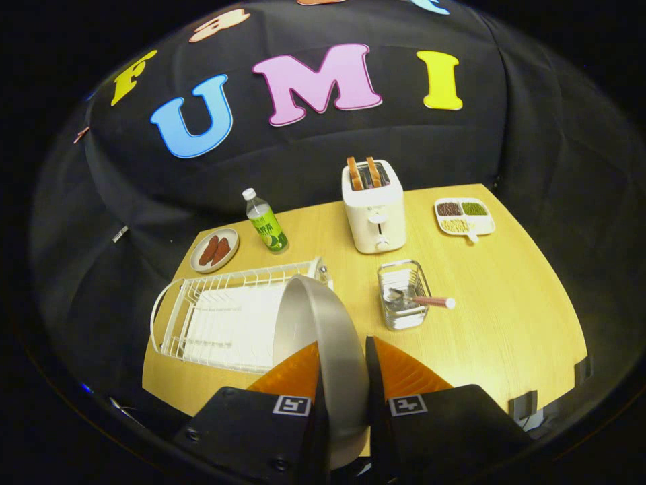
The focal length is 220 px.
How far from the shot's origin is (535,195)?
55.5 cm

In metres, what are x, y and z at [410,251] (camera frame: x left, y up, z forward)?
(-0.202, -0.023, 0.486)

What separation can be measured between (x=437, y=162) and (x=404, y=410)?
873 mm

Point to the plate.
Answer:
(327,323)

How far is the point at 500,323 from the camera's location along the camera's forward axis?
28.1 cm

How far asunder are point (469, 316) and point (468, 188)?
52.4cm

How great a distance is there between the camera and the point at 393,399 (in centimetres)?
6.0

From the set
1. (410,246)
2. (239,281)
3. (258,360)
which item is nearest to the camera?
(258,360)

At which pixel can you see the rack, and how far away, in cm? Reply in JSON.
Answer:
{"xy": [212, 316], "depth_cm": 48.0}

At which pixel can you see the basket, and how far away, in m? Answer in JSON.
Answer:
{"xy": [402, 296], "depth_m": 0.372}

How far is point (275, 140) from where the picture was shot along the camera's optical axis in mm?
636

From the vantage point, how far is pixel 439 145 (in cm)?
65.2

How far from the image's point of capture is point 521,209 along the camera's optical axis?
0.66m

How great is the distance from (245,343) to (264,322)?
2.80 inches

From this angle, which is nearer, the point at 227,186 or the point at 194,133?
the point at 194,133

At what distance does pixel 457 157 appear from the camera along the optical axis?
2.241 feet

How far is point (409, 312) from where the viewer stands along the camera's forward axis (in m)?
0.32

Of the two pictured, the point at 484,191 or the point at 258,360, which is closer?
the point at 258,360

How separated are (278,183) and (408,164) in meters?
0.47

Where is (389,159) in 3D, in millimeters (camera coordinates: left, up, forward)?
(-225, 339, 700)
